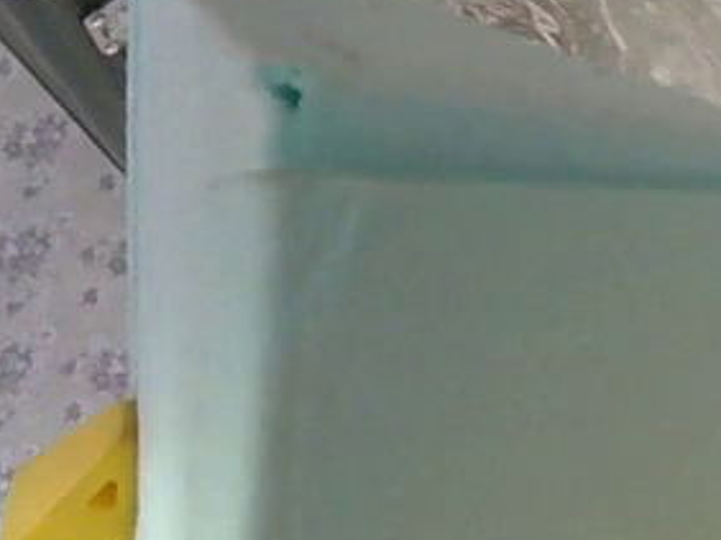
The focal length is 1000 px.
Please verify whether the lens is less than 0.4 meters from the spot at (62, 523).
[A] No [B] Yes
B
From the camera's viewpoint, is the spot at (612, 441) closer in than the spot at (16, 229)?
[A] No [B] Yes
B
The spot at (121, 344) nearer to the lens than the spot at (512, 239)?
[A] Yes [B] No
B
